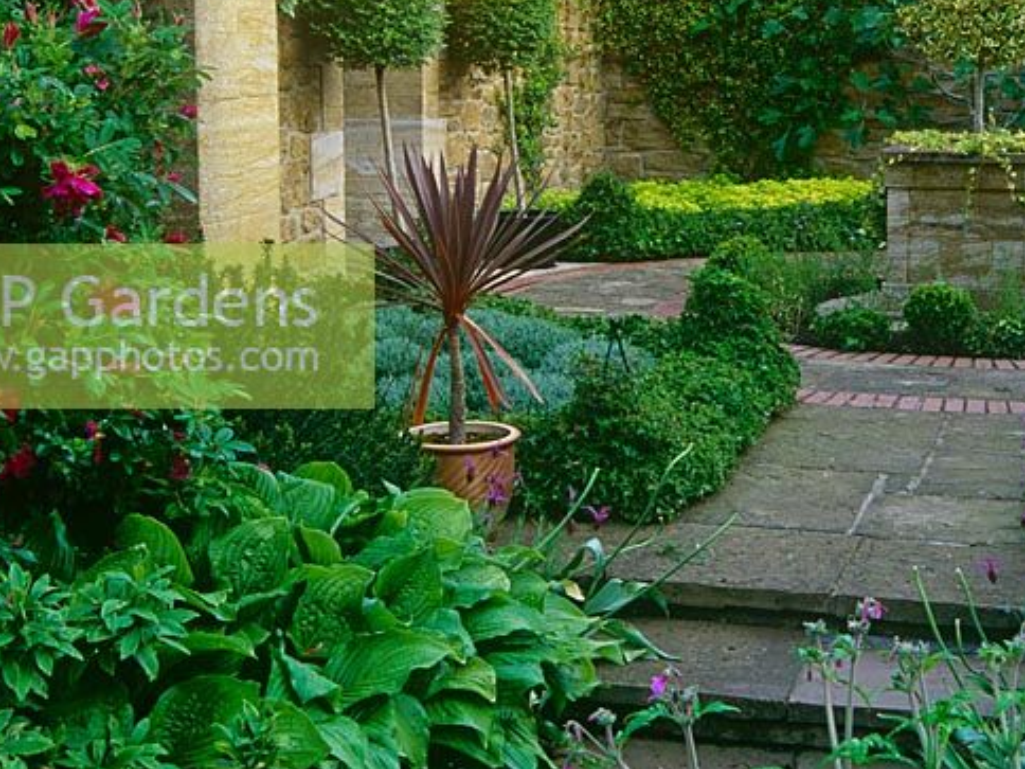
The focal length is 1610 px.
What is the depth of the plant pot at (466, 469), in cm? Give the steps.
Opposite edges: (412, 433), (521, 433)
Real size ≈ 28.0 cm
Size in the image = 521 - 412 = 109 px
Distance = focal length * real size / size in the image = 1610 * 28.0 / 109 = 413.6 cm
